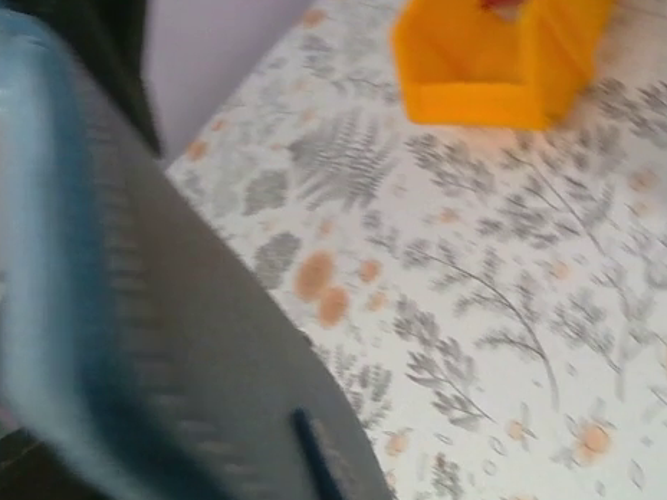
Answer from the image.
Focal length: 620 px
**Question:** To push the orange bin located at 493,69 off the nearer of the photo's left and right edges, which side of it do I poke, right or left?
**Answer:** left

**Question:** Would the orange bin located at 493,69 be on the left or right hand side of a person facing the camera head-on?
**Answer:** left

